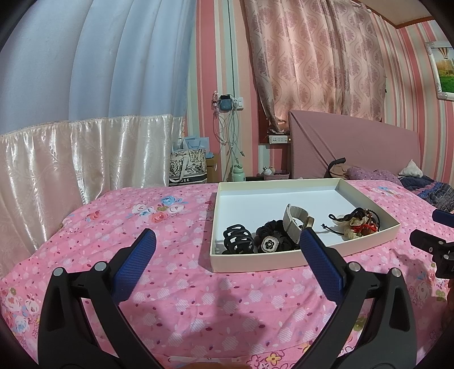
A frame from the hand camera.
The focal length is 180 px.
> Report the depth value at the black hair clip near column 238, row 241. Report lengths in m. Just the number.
0.202
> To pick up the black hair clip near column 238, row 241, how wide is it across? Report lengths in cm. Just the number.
3.6
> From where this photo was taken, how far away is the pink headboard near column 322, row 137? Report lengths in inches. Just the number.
45.7
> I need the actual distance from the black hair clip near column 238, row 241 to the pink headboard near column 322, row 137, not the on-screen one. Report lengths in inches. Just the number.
49.6
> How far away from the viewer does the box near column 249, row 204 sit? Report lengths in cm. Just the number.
37.2
